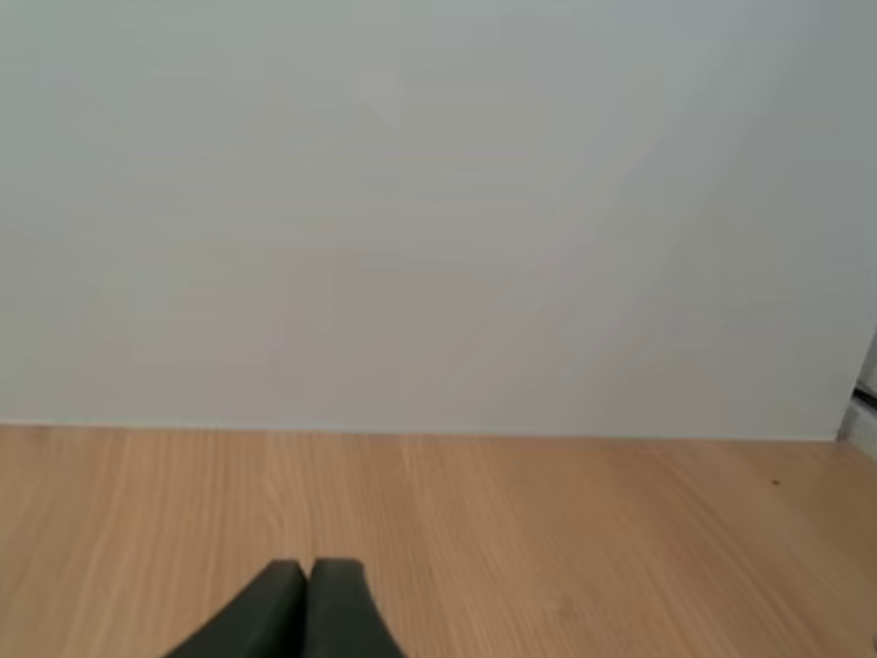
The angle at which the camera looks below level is 21°.
